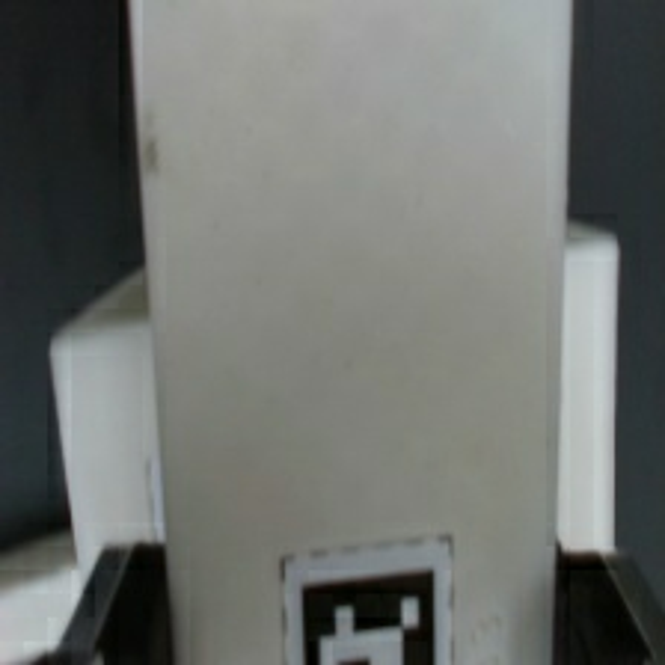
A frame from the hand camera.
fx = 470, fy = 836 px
Operator: I'd like the distance from the camera to the spot at x=4, y=565.
A. 10 inches B. 19 inches
Robot: A. 10 inches
Operator: How much distance separates the camera from the spot at x=40, y=212?
A. 6 inches B. 15 inches C. 9 inches
Robot: C. 9 inches
Operator: Guess how far the spot at x=224, y=405 is from the lens.
A. 3 inches B. 1 inch
Robot: A. 3 inches
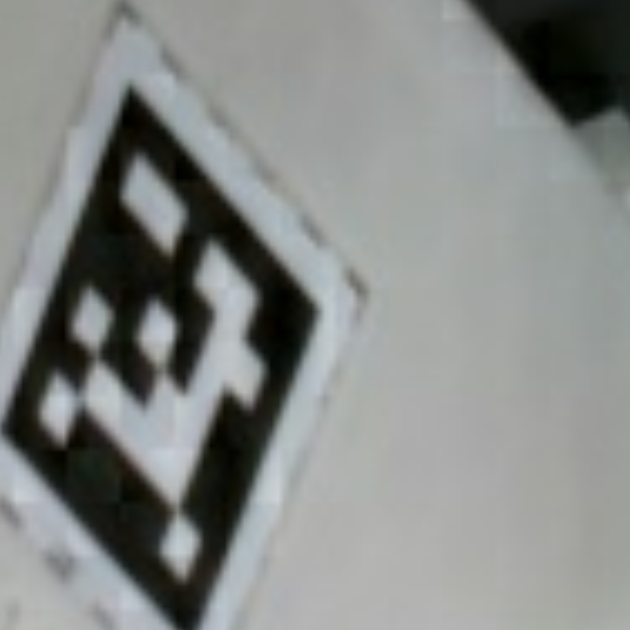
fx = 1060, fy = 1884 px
Operator: I'd like the distance from the camera to the spot at x=204, y=452.
A. 2 inches B. 4 inches
Robot: B. 4 inches
Operator: How much distance separates the camera from the spot at x=552, y=237?
A. 6 inches B. 4 inches
Robot: B. 4 inches
Operator: Guess how far the spot at x=445, y=512 is from the lens.
A. 2 inches B. 1 inch C. 4 inches D. 3 inches
Robot: C. 4 inches
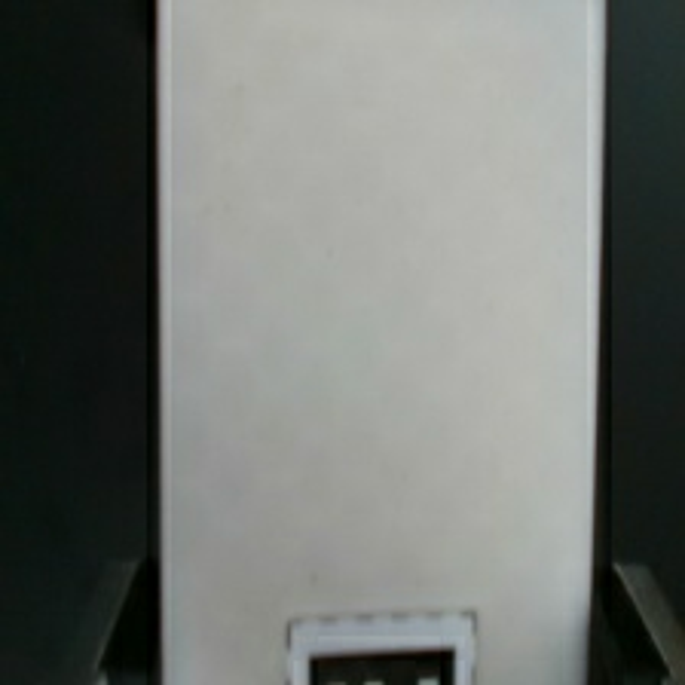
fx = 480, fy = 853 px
Operator: I'd like the distance from the camera to the spot at x=90, y=230.
A. 16 inches B. 9 inches
Robot: B. 9 inches
Operator: How much distance separates the camera from the spot at x=22, y=448?
A. 17 inches B. 9 inches C. 3 inches D. 5 inches
Robot: B. 9 inches
Operator: Guess how far the spot at x=652, y=243 is from the lens.
A. 5 inches B. 9 inches
Robot: B. 9 inches
